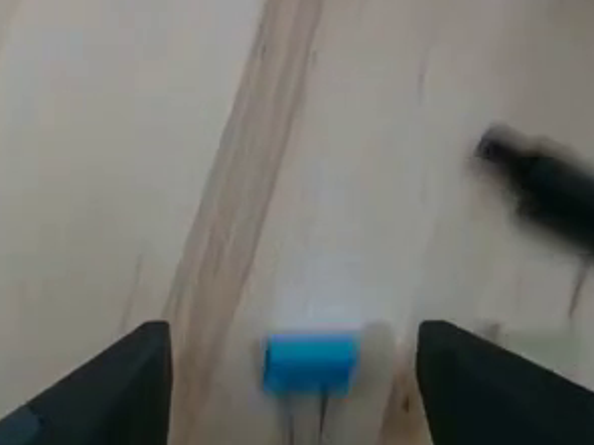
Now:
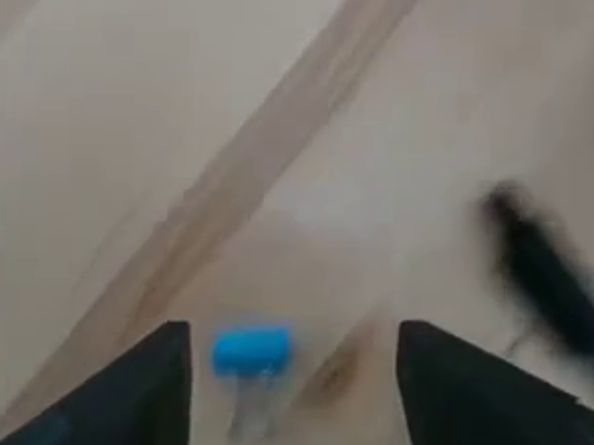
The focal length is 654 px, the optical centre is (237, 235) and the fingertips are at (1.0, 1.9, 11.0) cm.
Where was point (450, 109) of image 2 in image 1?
[406, 78]
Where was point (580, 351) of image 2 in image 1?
out of view
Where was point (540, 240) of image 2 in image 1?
[556, 168]
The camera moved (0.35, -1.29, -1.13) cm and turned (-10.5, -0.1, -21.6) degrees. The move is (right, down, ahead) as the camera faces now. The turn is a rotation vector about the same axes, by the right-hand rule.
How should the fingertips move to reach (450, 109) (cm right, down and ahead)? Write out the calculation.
Match in image 1: (406, 78)
Lens distortion: small
With the camera's turn undone = (406, 78) rotated by (10.5, 0.1, 21.6) degrees = (488, 27)
Shift in y = 27 - 109 = -82 px
Pixels from centre = 27 - 235 = -208 px
Depth = (focal length × move down - pixels from centre × move ahead) / shift = (654 × (-1.29) - (-208) × (-1.13)) / (-82) = (-843.66 - 235.04) / (-82) = -1078.7 / (-82) = 13.2 cm
Right of the camera = (x - centre x) × depth / focal length = (450 - 237) × 13.2 / 654 = 4.3 cm
Down from the camera = (y - centre y) × depth / focal length = (109 - 235) × 13.2 / 654 = -2.5 cm
From the fingertips = (right, down, depth) - fingertips = (4.3, -2.5, 13.2) - (1.0, 1.9, 11.0) = (3.3, -4.4, 2.2) cm
Between the fingers? no
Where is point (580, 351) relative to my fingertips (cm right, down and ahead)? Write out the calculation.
Match in image 1: out of view, so can't triangulate
Depth by eye ≈ 14.0 cm
Right of the camera = (x - centre x) × depth / focal length = (580 - 237) × 14.0 / 654 = 7.3 cm
Down from the camera = (y - centre y) × depth / focal length = (351 - 235) × 14.0 / 654 = 2.5 cm
From the fingertips = (right, down, depth) - fingertips = (7.3, 2.5, 14.0) - (1.0, 1.9, 11.0) = (6.3, 0.6, 3.0) cm
Between the fingers? no
